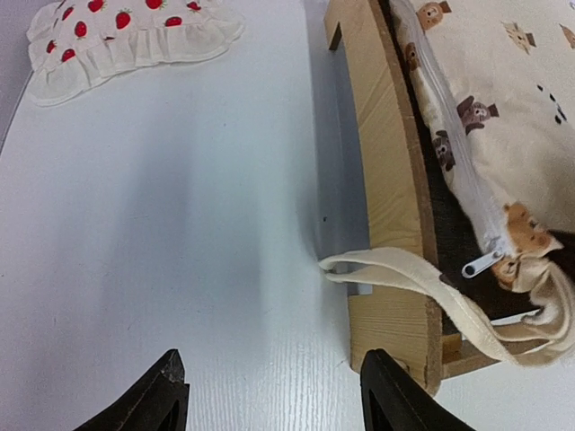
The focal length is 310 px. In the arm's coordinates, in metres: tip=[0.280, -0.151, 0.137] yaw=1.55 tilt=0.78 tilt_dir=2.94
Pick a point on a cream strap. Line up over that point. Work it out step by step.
Cream strap: at (407, 269)
Where the gripper would land: (246, 334)
Offset right in the picture ≈ 0.067 m
Offset up in the picture ≈ 0.037 m
Picture right, in the arm's axes = (cos(yaw), sin(yaw)) = (cos(1.55), sin(1.55)) = (0.021, 1.000)
Picture up, in the arm's axes = (-sin(yaw), cos(yaw)) = (-1.000, 0.021)
Move = offset right × picture right + offset up × picture up = 0.067 × (0.021, 1.000) + 0.037 × (-1.000, 0.021) = (-0.036, 0.068) m
Target = tip + move = (0.280, -0.151) + (-0.036, 0.068) = (0.244, -0.083) m
Distance to move = √((-0.036)² + 0.068²) = 0.077 m
Already lined up (within 0.02 m)? 0.077 ≥ 0.02, so no
